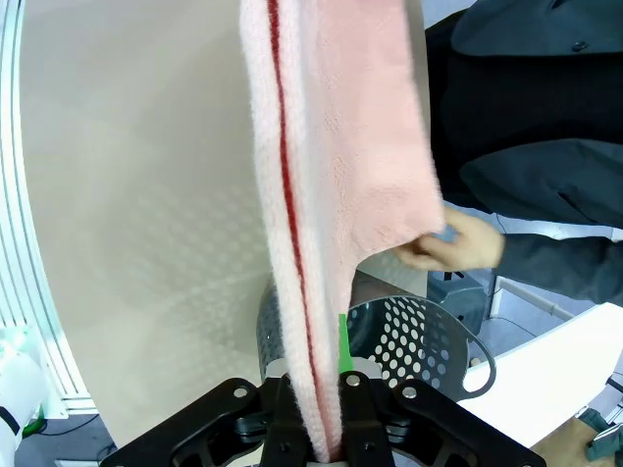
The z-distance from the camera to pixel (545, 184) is 0.397m.
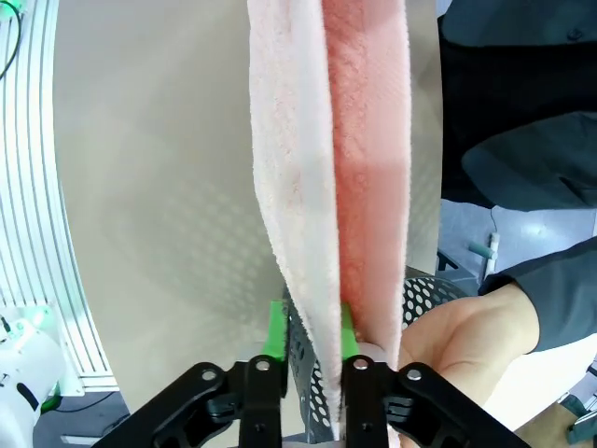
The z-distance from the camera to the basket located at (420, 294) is 0.362m.
